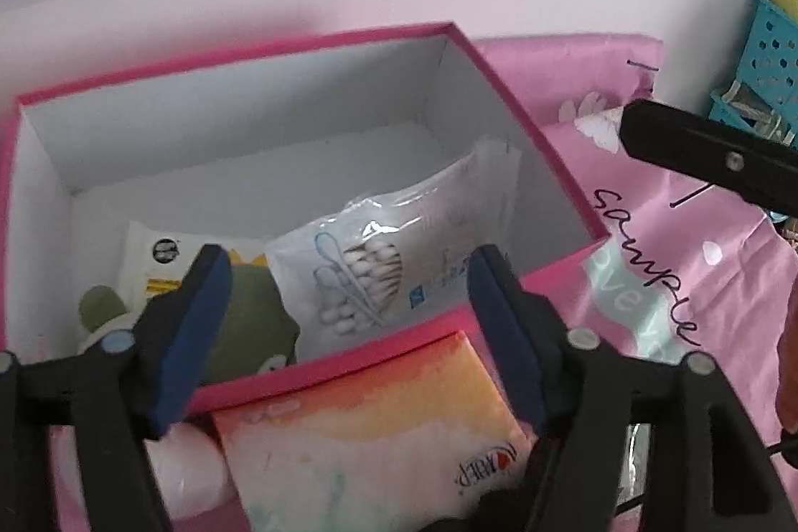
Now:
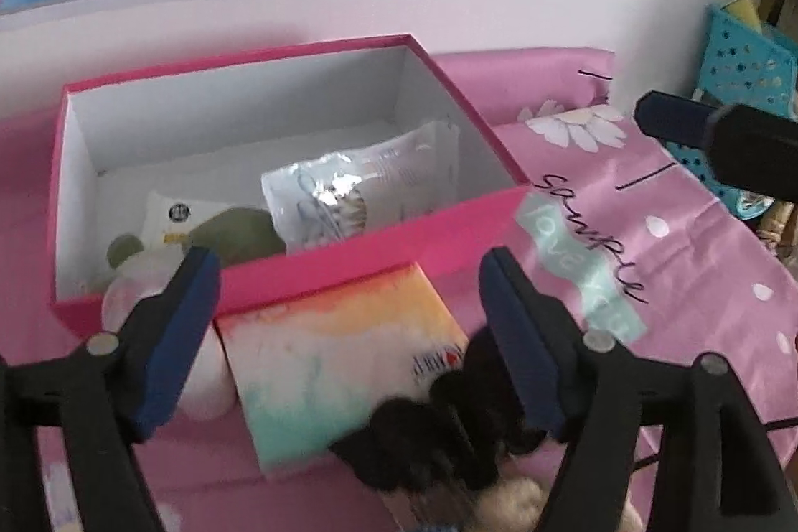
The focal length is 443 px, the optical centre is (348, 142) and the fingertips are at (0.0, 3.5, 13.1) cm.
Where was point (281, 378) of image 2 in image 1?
[296, 498]
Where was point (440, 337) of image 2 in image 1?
[491, 434]
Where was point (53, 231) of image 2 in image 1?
[3, 280]
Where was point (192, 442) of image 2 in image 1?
out of view
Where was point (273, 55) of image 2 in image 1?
[279, 49]
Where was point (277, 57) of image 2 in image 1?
[285, 51]
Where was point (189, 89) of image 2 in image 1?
[173, 93]
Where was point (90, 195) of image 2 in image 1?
[58, 225]
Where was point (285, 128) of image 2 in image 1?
[294, 135]
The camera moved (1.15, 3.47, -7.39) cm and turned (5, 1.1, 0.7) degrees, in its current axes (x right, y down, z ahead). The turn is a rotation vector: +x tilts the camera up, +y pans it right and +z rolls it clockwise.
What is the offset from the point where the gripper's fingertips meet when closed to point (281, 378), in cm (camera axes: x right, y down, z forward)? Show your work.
Same point in image 1: (296, 498)
Lens distortion: too large to triangulate
Estimated depth ≈ 19.0 cm
Right of the camera ≈ -3.2 cm
Down from the camera ≈ 11.4 cm
From the fingertips = (right, down, depth) - fingertips = (-3.2, 11.4, 19.0) - (0.0, 3.5, 13.1) = (-3.2, 7.9, 5.9) cm
Is that point where the fingertips would close? no
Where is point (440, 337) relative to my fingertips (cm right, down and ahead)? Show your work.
Same point in image 1: (491, 434)
Lens distortion: too large to triangulate
Estimated depth ≈ 21.6 cm
Right of the camera ≈ 4.9 cm
Down from the camera ≈ 10.4 cm
From the fingertips = (right, down, depth) - fingertips = (4.9, 10.4, 21.6) - (0.0, 3.5, 13.1) = (4.9, 6.9, 8.5) cm
Is that point where the fingertips would close? no
